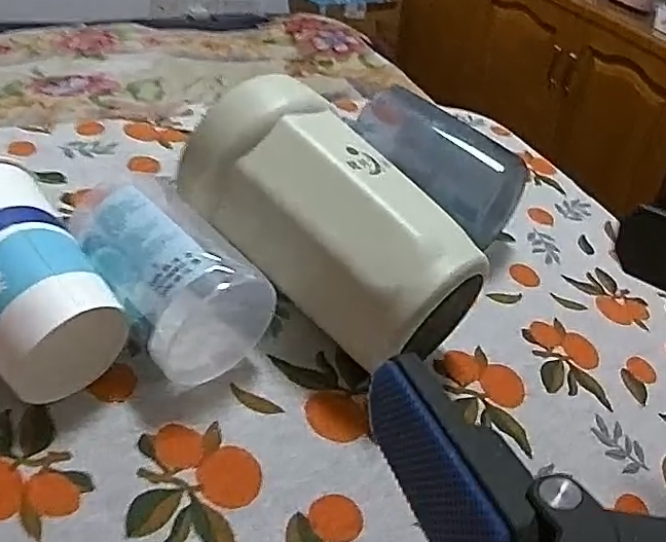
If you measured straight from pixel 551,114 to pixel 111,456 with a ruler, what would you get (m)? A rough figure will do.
1.59 metres
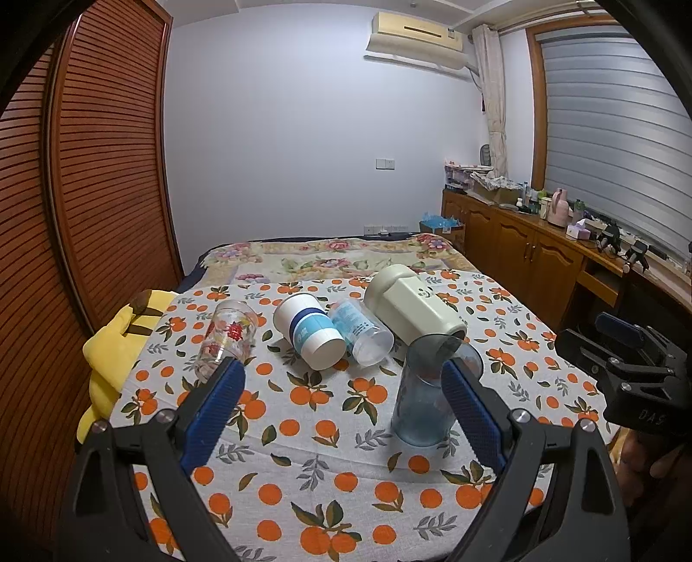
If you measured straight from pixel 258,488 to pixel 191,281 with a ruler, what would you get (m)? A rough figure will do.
1.07 metres
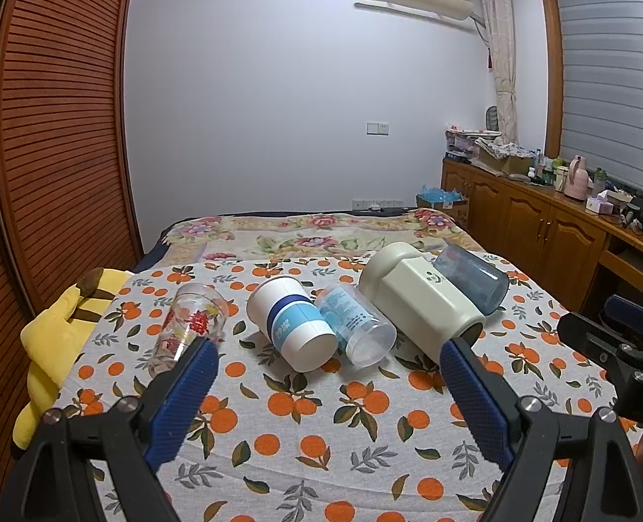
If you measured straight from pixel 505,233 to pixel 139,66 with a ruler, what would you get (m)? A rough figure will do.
2.76 metres
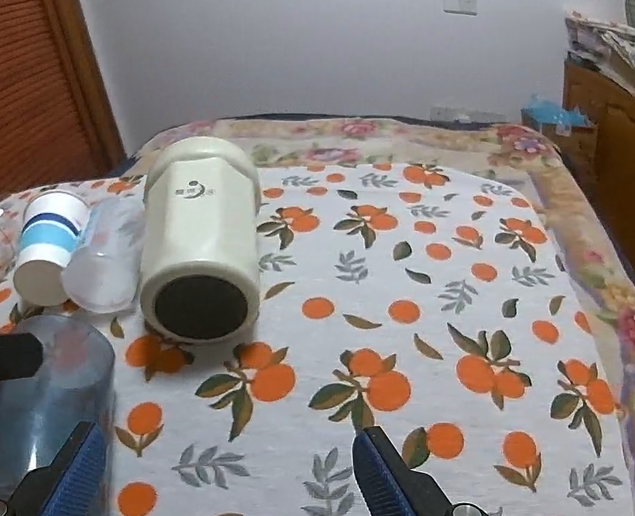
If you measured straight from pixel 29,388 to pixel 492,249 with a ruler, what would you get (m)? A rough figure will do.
0.33 metres
